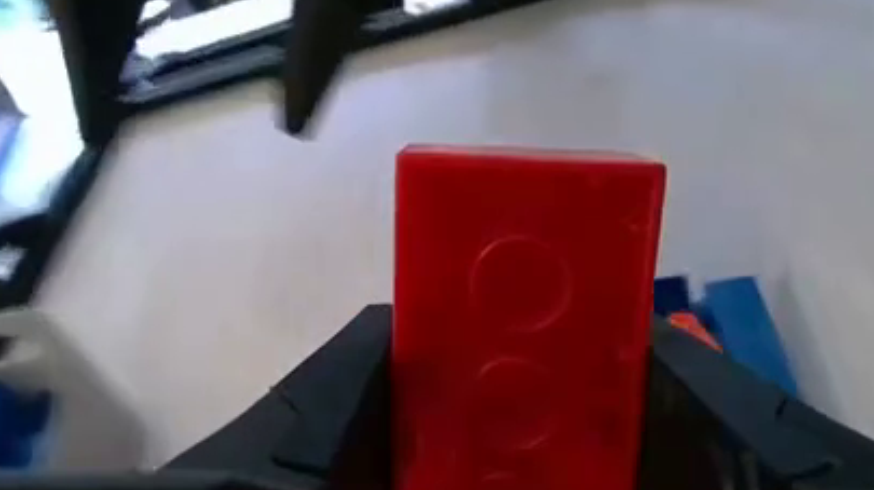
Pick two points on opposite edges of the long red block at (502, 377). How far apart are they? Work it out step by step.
Physical span ≈ 3.0 cm
Edges: (393, 374), (643, 382)
Apparent span = √((643 - 393)² + (382 - 374)²) = 250 px
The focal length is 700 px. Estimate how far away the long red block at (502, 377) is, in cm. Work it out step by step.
Distance from the camera = focal length · physical span / apparent span = 700 · 3.0 / 250 = 8.4 cm
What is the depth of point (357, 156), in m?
0.479
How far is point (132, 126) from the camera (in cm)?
61.6
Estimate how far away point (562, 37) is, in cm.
49.9
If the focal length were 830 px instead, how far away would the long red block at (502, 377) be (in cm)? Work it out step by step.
Distance from the camera = focal length · physical span / apparent span = 830 · 3.0 / 250 = 10.0 cm
